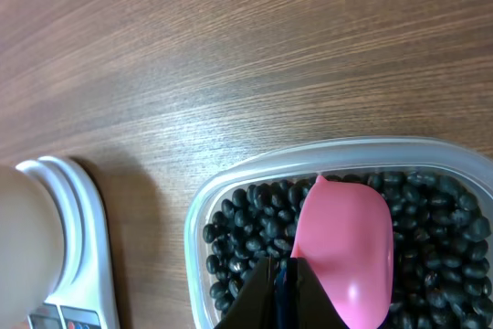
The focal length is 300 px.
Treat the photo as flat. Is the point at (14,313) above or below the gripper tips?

below

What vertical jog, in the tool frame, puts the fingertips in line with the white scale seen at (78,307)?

0.188 m down

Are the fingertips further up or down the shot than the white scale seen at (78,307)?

up

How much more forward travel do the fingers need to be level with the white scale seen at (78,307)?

0.139 m

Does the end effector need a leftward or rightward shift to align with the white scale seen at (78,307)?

left

